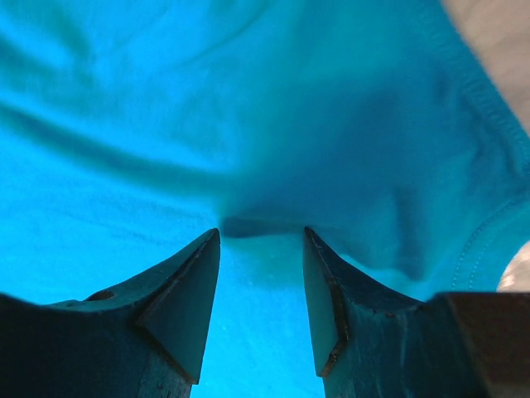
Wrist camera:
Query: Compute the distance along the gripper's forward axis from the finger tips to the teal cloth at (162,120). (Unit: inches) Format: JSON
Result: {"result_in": 1}
